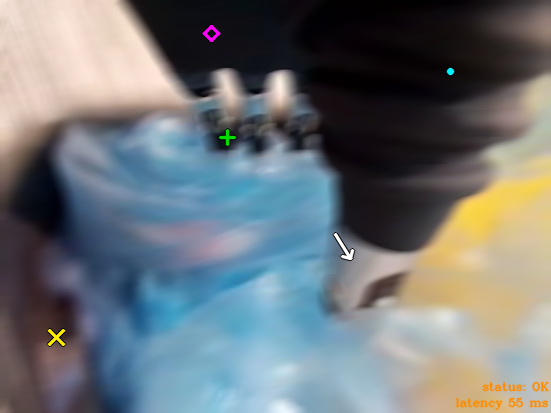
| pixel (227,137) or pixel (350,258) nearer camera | pixel (350,258) |
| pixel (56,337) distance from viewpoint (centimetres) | 16 |
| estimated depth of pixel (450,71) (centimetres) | 5 |
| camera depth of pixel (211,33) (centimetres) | 6 |
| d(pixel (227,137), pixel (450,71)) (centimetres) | 12 |
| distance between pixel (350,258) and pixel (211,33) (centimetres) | 7 |
